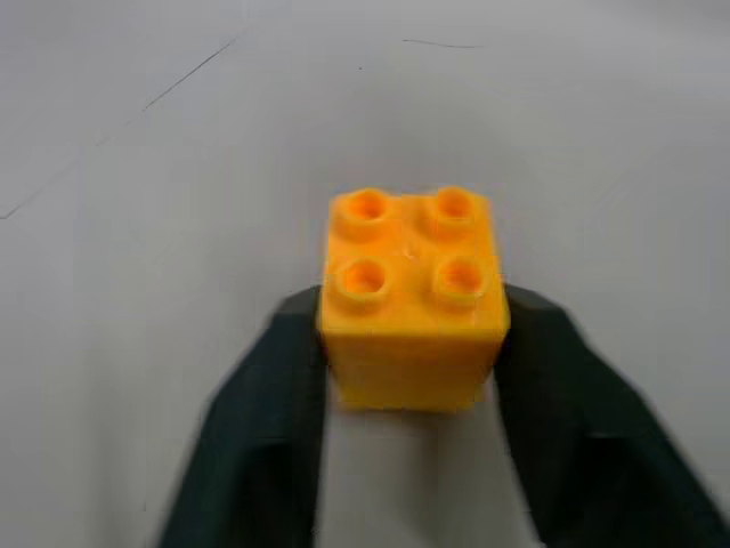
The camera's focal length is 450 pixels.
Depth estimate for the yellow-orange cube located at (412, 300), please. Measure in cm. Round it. I'd say 8 cm.
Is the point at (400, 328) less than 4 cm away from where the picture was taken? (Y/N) N.
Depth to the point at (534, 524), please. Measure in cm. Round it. Roughly 7 cm from the viewpoint.
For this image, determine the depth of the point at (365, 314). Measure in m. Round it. The depth is 0.08 m.
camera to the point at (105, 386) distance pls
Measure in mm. 103 mm or so.
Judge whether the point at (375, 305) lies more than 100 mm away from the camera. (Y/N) N.
